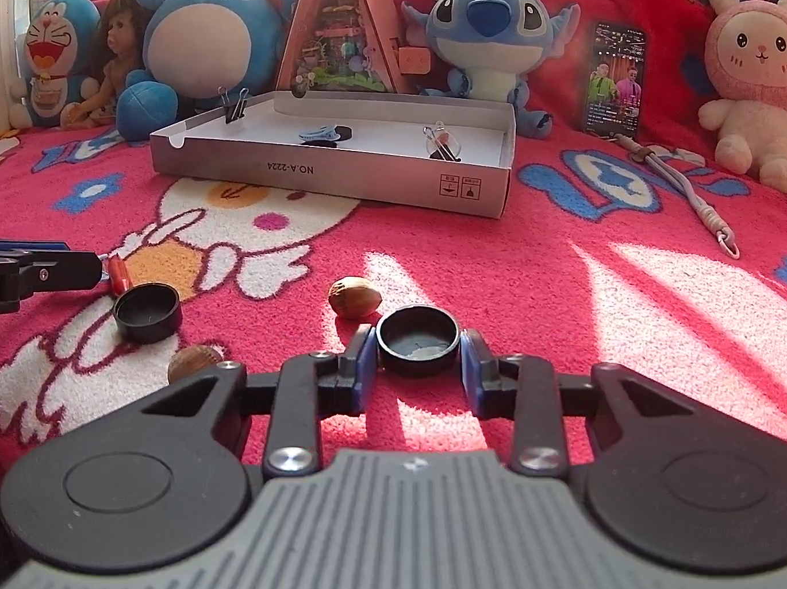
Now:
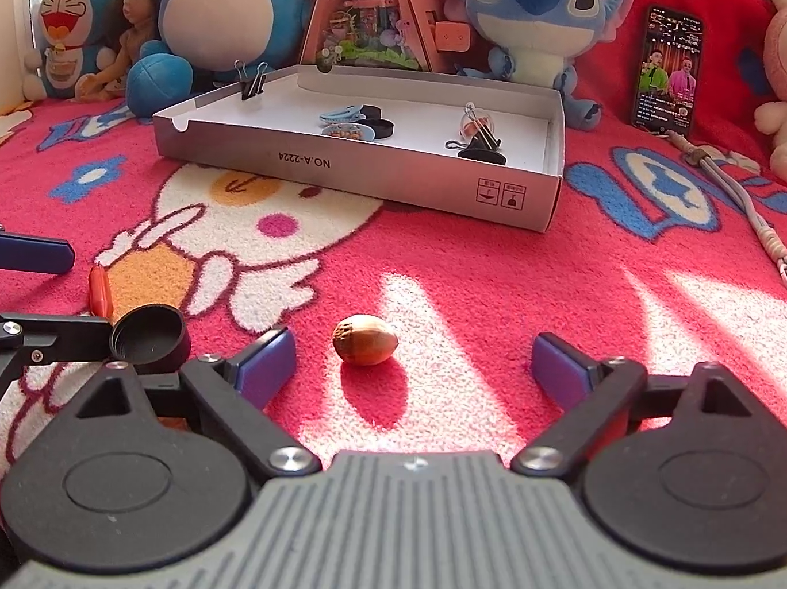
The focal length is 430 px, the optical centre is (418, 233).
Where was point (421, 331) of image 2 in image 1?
[399, 292]
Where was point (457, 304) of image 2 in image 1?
[428, 272]
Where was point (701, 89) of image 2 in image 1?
[646, 94]
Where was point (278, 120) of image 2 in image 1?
[264, 137]
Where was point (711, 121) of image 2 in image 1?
[657, 122]
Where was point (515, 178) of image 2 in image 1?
[472, 172]
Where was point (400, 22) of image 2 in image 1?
[367, 49]
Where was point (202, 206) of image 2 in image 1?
[202, 210]
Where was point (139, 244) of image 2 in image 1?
[149, 241]
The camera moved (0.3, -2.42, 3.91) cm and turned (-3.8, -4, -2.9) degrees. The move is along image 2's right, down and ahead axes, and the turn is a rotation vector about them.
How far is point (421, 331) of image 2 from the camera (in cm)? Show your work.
Match in image 1: (399, 292)
Lens distortion: small
Without the rotation = (399, 292) rotated by (3.8, 4, 2.9) degrees = (427, 263)
Parallax in y = 263 − 331 = -68 px
Pixels from centre = 263 − 233 = 30 px
Depth = (focal length × move down − pixels from centre × move ahead) / parallax = (430 × (-2.42) − 30 × 3.91) / (-68) = (-1040.6 − 117.3) / (-68) = -1157.9 / (-68) = 17.0 cm
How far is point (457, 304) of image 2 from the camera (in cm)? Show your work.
Match in image 1: (428, 272)
Lens distortion: small
Without the rotation = (428, 272) rotated by (3.8, 4, 2.9) degrees = (457, 245)
Parallax in y = 245 − 304 = -59 px
Pixels from centre = 245 − 233 = 12 px
Depth = (focal length × move down − pixels from centre × move ahead) / parallax = (430 × (-2.42) − 12 × 3.91) / (-59) = (-1040.6 − 46.92) / (-59) = -1087.52 / (-59) = 18.4 cm
